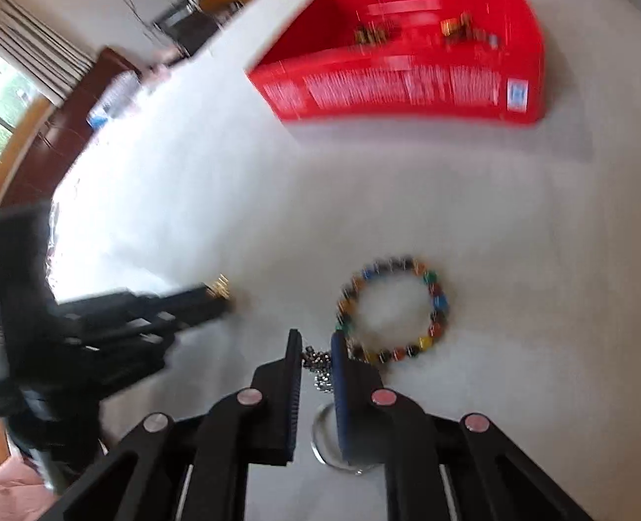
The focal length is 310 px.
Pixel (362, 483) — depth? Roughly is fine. Approx. 14 centimetres
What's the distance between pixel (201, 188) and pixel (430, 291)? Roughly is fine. Approx. 26 centimetres
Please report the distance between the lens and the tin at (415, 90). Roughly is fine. Approx. 20 centimetres
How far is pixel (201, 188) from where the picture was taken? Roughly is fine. Approx. 31 centimetres
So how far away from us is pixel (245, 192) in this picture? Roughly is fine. Approx. 27 centimetres
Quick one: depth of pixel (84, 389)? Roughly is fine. Approx. 10 centimetres
